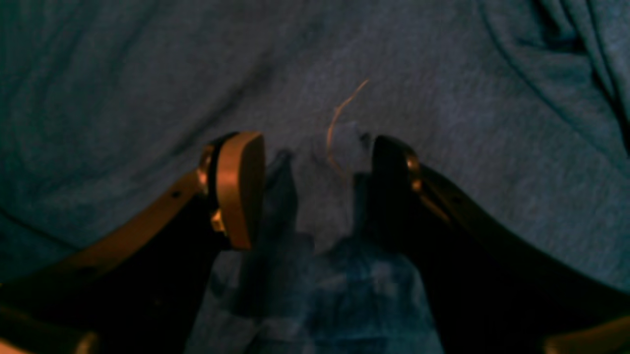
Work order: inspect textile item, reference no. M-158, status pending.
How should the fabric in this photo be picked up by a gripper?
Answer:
Pinch a raised fold gently.
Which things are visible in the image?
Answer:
A dark fabric, a thin orange strand and two gripper fingers are visible.
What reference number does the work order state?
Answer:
M-158
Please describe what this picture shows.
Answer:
Two dark gripper fingers with orange-lit edges are positioned over a wrinkled, dark blue-grey piece of fabric.
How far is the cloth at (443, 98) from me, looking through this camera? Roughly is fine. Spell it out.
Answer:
Eleven centimetres.
